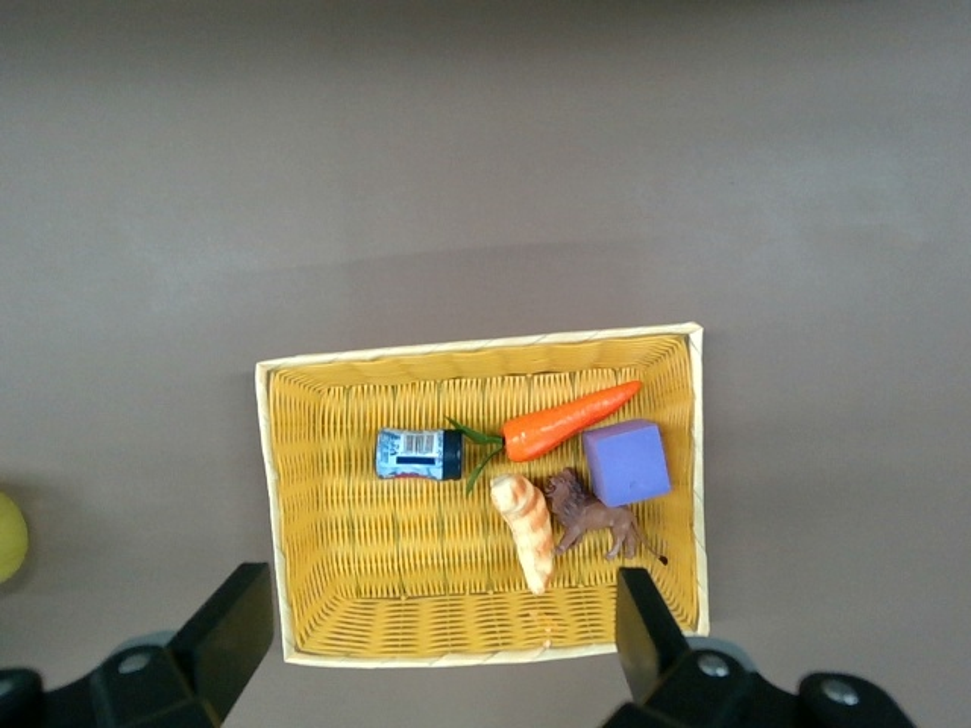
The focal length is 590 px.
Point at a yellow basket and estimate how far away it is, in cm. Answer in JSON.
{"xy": [399, 575], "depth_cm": 57.2}
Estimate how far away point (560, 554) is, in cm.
54.7
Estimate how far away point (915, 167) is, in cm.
55.2
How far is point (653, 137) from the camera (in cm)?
55.1
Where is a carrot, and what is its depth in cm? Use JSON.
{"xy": [534, 433], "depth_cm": 53.4}
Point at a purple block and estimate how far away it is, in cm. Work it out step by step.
Location: (625, 454)
Edges: (618, 424), (634, 501)
Size in the image = √((634 − 618)² + (501 − 424)²) = 79 px
True size ≈ 6.8 cm
Depth = focal length × true size / size in the image = 590 × 6.8 / 79 = 50.8 cm
